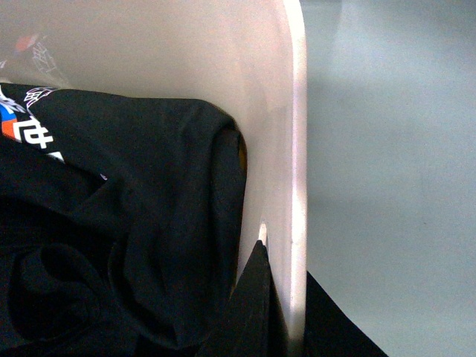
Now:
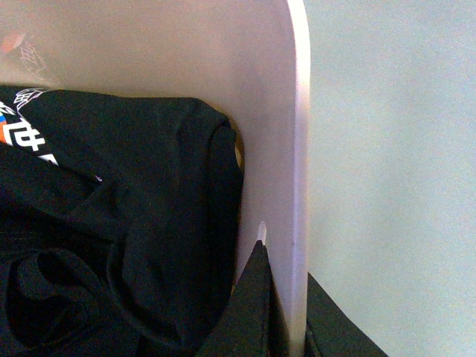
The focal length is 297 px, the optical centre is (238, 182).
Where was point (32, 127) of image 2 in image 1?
[41, 125]
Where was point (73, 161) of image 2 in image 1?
[79, 159]
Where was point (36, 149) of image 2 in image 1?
[44, 146]
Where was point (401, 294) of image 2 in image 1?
[410, 298]
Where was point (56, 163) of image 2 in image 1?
[62, 160]
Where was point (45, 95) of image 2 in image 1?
[54, 94]
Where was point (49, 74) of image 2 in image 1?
[58, 74]
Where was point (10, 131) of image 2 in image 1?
[20, 128]
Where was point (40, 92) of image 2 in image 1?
[49, 91]
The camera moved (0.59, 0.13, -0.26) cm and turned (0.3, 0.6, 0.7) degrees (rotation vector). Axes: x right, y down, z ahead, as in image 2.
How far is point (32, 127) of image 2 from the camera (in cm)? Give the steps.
Same point in image 1: (41, 125)
Lens distortion: small
Corrected for the turn = (41, 125) rotated by (-0.3, -0.6, -0.7) degrees = (36, 129)
Shift in x = 36 - 32 = 4 px, too small to triangulate
Depth ≈ 22.1 cm
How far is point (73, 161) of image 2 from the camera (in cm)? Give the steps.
Same point in image 1: (79, 159)
Lens distortion: small
Corrected for the turn = (79, 159) rotated by (-0.3, -0.6, -0.7) degrees = (75, 162)
Shift in x = 75 - 73 = 2 px, too small to triangulate
Depth ≈ 22.6 cm
